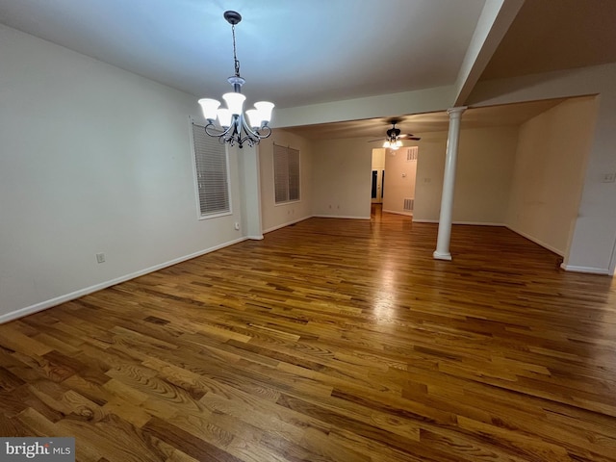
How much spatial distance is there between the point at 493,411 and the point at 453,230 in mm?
5807

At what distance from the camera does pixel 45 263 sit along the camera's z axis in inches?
100

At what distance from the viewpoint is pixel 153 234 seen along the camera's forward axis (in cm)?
360

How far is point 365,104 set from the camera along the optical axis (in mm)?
4164

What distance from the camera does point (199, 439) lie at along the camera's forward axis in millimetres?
1242

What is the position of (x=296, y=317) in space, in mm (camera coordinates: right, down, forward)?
(-107, 836, 2367)

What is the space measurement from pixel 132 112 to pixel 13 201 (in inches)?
64.5

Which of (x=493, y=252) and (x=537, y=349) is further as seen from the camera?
(x=493, y=252)

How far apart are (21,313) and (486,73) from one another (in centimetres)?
596

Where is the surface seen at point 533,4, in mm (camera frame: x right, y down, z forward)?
(1806, -1813, 1952)

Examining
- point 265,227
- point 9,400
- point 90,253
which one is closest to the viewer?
point 9,400

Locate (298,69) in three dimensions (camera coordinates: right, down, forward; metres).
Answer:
(-0.12, -2.06, 3.12)

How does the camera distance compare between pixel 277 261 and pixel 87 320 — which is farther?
pixel 277 261

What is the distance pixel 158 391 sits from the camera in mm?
1535

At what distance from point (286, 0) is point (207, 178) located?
3142 millimetres

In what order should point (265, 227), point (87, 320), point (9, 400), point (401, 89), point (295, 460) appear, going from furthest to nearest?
point (265, 227) > point (401, 89) > point (87, 320) > point (9, 400) > point (295, 460)

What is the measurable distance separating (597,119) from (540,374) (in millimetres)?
3582

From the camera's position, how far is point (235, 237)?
5.25 metres

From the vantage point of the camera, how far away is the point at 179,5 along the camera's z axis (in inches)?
77.3

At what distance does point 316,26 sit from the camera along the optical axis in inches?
88.3

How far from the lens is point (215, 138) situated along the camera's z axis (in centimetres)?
453

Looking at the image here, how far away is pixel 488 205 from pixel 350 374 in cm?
743

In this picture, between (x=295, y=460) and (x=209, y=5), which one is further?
(x=209, y=5)
